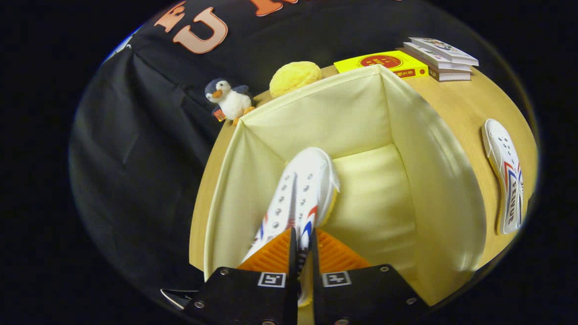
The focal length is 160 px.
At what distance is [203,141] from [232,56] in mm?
666

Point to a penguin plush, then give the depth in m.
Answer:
(229, 100), 0.528 m

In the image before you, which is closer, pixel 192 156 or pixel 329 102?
pixel 329 102

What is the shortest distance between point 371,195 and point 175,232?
974 mm

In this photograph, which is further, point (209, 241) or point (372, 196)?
point (372, 196)

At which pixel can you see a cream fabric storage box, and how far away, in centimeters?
(425,179), 10.0 centimeters

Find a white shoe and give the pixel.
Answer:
(302, 188)

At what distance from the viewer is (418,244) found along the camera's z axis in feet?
0.387

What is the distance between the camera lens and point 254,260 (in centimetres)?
8.7

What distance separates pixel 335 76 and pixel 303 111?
2.49 inches

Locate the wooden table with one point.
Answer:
[465,109]

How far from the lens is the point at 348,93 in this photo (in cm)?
15.6

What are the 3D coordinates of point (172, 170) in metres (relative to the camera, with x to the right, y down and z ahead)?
(-0.714, 0.049, 0.798)

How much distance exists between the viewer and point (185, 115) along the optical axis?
857 millimetres

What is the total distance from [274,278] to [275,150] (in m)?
0.214

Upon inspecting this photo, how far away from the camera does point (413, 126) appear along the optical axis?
0.330ft

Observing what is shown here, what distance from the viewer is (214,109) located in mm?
589

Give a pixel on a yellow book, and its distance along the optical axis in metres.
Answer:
(383, 62), 0.322 metres

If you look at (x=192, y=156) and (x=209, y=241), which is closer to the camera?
(x=209, y=241)

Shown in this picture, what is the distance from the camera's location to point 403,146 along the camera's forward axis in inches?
6.19

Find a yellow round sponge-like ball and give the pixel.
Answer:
(295,77)

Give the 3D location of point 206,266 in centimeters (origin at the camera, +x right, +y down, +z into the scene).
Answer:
(-8.4, 11.4, 11.0)

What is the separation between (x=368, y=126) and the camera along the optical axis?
0.632 ft
